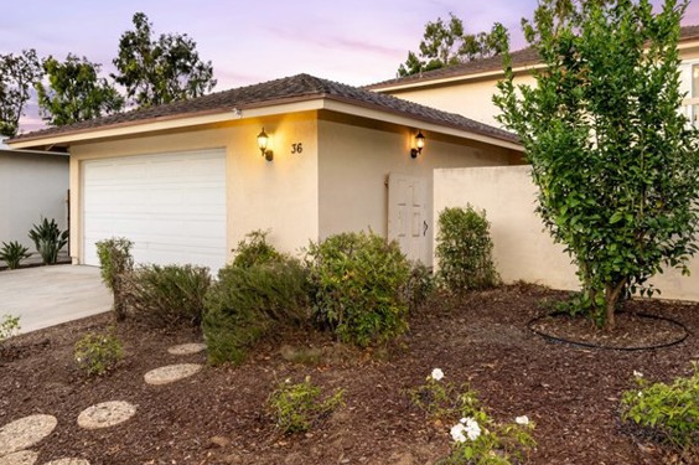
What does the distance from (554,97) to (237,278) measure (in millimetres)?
3605

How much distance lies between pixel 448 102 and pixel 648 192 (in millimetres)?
10857

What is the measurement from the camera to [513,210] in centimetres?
752

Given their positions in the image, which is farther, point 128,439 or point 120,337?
point 120,337

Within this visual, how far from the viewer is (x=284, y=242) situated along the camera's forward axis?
8296 millimetres

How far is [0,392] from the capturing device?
14.8ft

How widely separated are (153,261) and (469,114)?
31.1 ft

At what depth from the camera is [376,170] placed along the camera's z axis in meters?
8.89

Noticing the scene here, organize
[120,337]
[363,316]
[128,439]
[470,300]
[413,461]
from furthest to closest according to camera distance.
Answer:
[470,300] > [120,337] > [363,316] > [128,439] > [413,461]

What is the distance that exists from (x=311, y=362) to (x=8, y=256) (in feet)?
37.3

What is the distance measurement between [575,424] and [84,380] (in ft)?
13.1

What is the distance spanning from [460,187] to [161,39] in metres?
23.5

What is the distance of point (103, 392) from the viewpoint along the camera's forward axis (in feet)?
14.1

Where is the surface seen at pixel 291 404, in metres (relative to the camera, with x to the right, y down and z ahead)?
(-0.36, 1.12, 3.35)

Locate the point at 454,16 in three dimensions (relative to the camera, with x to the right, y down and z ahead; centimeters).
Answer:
(588, -1202, 2723)

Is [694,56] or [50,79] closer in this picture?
[694,56]

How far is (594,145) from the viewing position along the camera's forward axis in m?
4.98

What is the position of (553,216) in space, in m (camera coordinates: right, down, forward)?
(2.09, -0.17, 5.02)

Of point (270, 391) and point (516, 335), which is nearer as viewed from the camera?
point (270, 391)

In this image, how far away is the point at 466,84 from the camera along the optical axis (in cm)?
1457

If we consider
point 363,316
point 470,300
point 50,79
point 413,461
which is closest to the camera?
point 413,461

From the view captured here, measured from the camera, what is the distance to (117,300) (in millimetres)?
6565

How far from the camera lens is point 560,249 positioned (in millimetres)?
7148
